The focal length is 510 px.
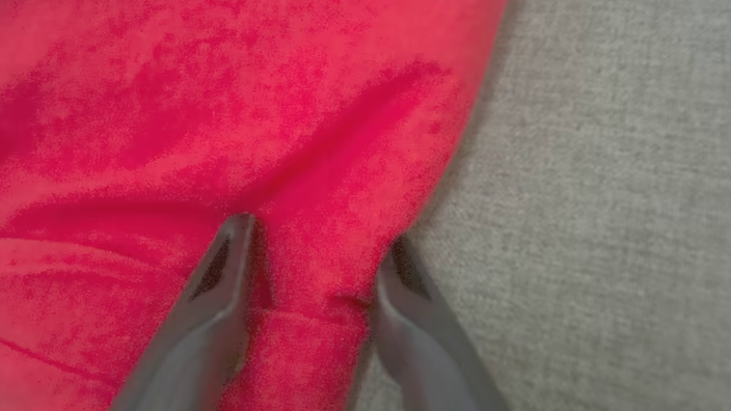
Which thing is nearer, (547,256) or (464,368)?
(464,368)

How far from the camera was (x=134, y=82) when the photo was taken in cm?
9.5

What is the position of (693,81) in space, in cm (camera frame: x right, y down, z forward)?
(6.1, -2.3, 9.8)

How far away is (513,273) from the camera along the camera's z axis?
0.092 metres

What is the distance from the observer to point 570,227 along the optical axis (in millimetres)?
92

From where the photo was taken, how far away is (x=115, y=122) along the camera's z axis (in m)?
0.096

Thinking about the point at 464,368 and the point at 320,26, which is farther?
the point at 320,26

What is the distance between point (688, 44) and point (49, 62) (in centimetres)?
12.5

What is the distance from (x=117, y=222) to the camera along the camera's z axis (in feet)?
0.316

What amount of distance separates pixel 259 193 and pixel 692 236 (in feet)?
0.243

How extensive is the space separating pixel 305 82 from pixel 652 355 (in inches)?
2.83

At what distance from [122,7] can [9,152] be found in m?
0.037

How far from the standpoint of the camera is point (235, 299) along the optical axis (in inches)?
2.97

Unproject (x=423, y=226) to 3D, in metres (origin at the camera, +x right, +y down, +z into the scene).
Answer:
(0.011, 0.004, 0.099)

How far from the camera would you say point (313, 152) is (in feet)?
0.310

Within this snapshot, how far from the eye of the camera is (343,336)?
8.7 cm

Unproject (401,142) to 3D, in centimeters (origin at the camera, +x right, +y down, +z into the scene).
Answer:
(0.6, -1.1, 9.2)

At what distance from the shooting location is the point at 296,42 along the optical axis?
9.4 centimetres

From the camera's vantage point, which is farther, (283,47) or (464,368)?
(283,47)

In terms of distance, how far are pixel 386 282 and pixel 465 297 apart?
1.8cm
